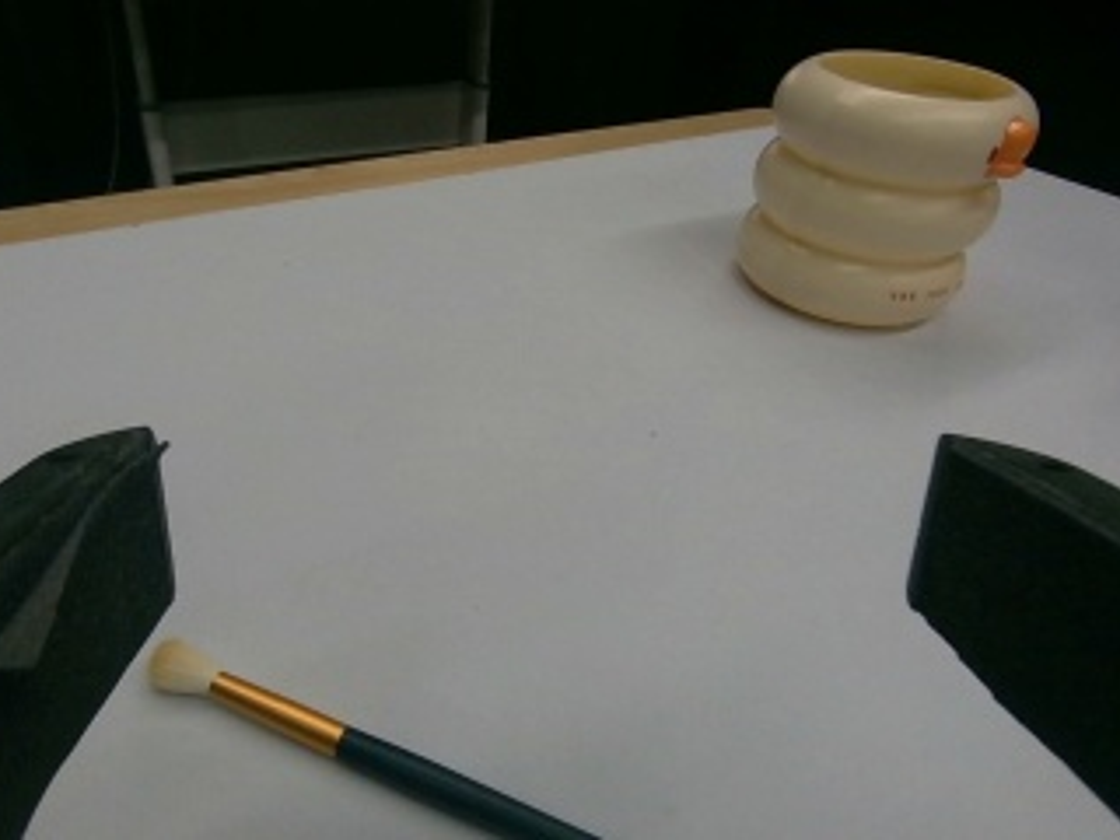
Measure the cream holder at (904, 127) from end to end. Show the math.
Real span ≈ 13.0 cm
Edges: (850, 325), (920, 58)
Span in the image = √((920 − 850)² + (325 − 58)²) = 276 px
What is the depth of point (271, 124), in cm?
170.4
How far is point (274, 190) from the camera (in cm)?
47.2
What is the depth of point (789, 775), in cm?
17.9
